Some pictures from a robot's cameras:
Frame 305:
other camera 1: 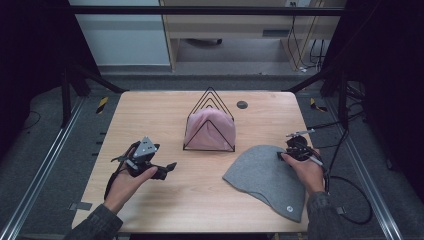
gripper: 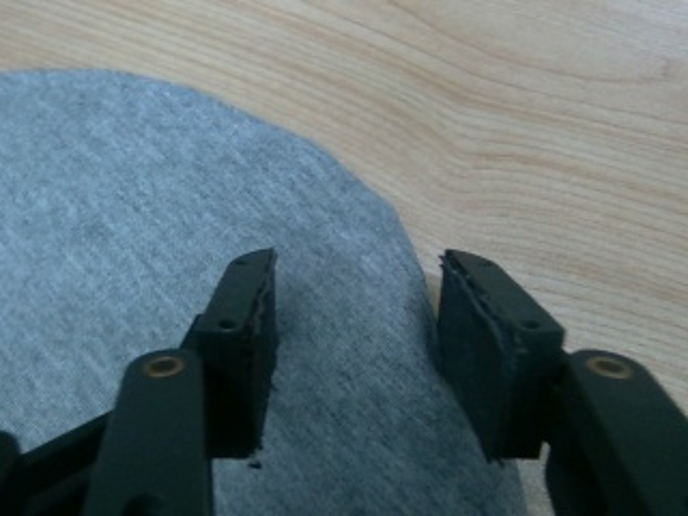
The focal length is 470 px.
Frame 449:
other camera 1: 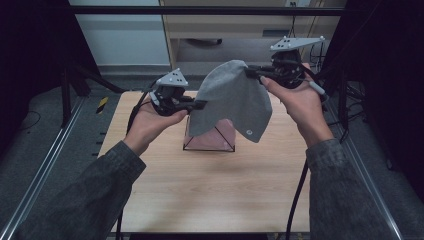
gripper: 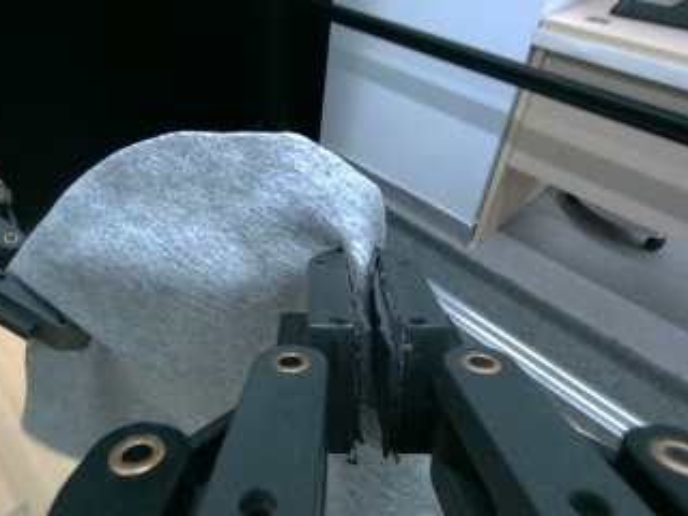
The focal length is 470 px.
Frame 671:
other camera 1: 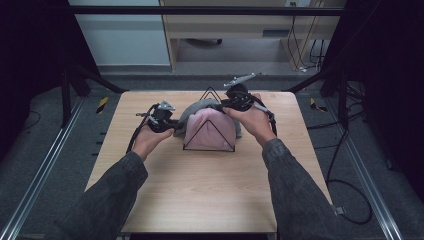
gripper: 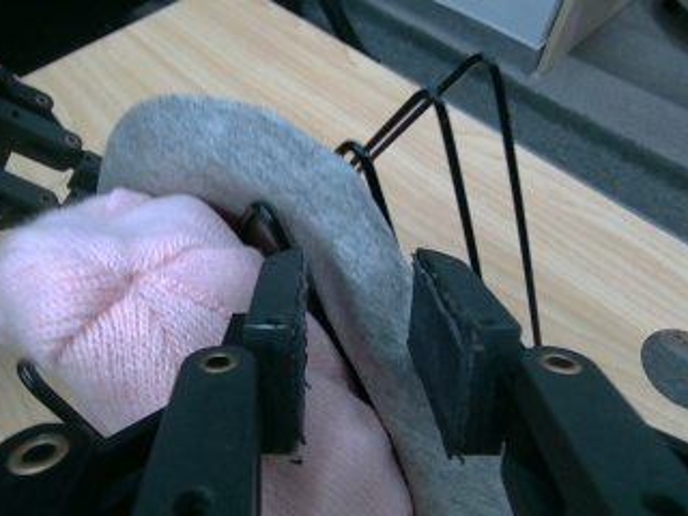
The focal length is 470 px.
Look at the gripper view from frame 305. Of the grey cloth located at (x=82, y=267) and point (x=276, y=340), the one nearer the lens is point (x=276, y=340).
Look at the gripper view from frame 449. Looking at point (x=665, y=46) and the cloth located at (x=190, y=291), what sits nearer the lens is the cloth located at (x=190, y=291).
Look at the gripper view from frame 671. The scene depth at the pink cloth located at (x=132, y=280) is 3 inches.
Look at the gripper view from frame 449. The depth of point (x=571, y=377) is 49 inches.
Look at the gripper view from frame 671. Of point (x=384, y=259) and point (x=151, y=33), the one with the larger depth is point (x=151, y=33).
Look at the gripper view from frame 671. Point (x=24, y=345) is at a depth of 3 inches.
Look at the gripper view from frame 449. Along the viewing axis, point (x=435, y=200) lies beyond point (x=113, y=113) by 14 inches.
